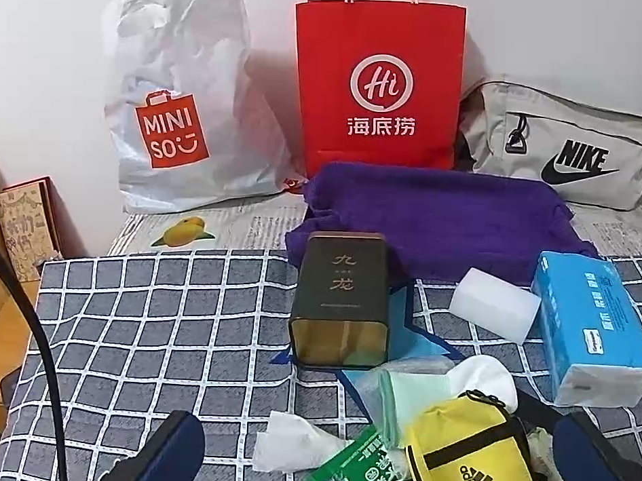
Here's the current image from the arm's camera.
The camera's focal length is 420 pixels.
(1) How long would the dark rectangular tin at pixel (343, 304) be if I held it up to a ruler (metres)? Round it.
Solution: 0.13
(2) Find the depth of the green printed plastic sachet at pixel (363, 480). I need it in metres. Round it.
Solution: 0.27
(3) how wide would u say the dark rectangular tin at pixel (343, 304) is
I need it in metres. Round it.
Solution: 0.08
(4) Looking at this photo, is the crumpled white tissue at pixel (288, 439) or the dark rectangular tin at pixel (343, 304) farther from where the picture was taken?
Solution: dark rectangular tin
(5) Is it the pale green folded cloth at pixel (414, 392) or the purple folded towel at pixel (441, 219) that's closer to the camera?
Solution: pale green folded cloth
